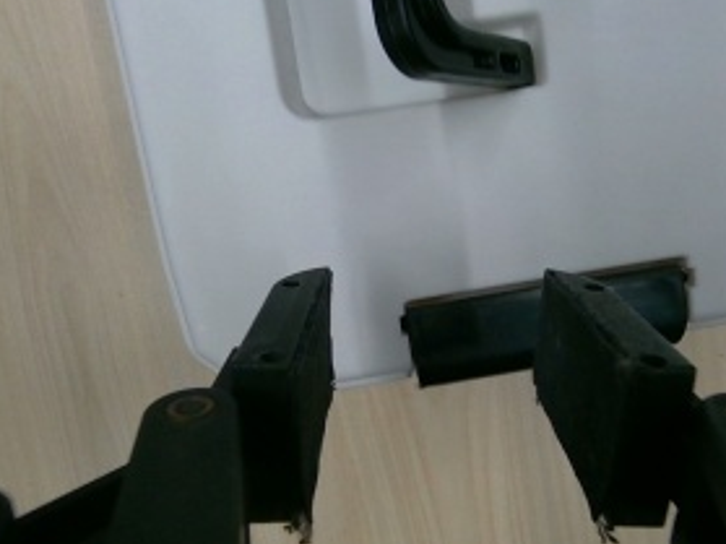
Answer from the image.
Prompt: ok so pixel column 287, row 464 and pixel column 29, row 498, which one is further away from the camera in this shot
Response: Pixel column 29, row 498

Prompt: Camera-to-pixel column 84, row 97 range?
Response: Approximately 26.4 centimeters

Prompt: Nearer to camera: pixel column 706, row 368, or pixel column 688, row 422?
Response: Pixel column 688, row 422

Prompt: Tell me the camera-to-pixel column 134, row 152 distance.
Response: Approximately 26.7 centimeters

